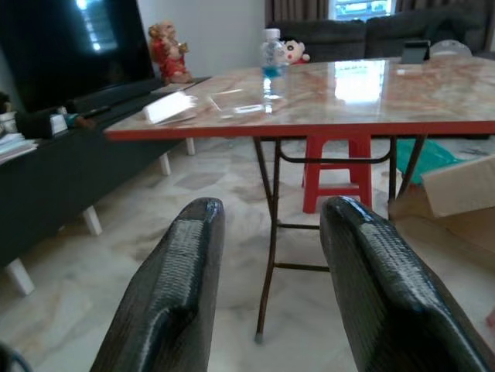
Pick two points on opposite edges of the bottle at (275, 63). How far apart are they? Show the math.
Real span ≈ 5.6 cm
Endpoints: (262, 64), (286, 63)
Span in the image = √((286 − 262)² + (64 − 63)²) = 24 px
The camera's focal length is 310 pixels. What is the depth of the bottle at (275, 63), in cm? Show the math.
Depth = focal length × real span / span in the image = 310 × 5.6 / 24 = 72.3 cm
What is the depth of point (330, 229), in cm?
9.3
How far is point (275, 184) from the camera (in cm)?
92.3
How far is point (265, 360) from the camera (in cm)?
86.8
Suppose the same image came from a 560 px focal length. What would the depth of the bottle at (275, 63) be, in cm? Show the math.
Depth = focal length × real span / span in the image = 560 × 5.6 / 24 = 130.7 cm
